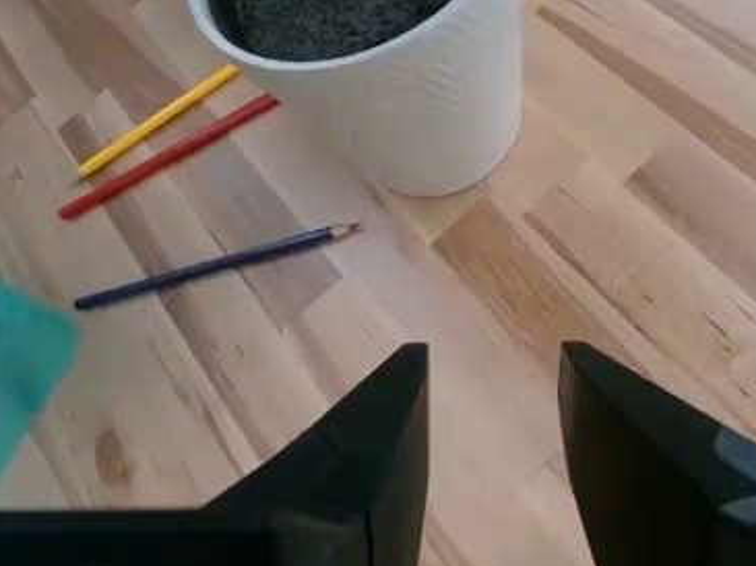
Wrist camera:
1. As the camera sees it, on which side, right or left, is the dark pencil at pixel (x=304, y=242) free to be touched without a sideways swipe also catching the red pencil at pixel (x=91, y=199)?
right
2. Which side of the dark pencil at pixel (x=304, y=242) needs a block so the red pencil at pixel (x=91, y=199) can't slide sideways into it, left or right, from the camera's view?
left
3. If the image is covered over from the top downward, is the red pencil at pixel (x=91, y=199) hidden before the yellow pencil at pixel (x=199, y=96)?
no
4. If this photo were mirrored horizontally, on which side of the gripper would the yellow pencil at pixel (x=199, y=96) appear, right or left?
right
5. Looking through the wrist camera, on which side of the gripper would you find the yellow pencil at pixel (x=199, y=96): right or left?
left
